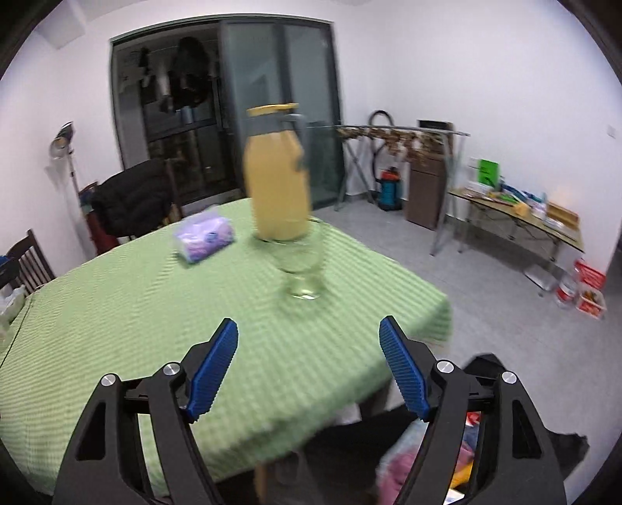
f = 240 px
Kindly provide the distance between the black coat at (133, 199) and the purple tissue pack at (204, 236). 0.8 metres
Kindly provide the distance between the yellow jug at (278, 187) and the spot at pixel (318, 105). 2.3 metres
Kindly provide the distance between the spot at pixel (401, 370) and the spot at pixel (337, 138). 2.8 metres
Kindly provide the distance between the spot at pixel (332, 89) and the spot at pixel (303, 62). 0.5 metres
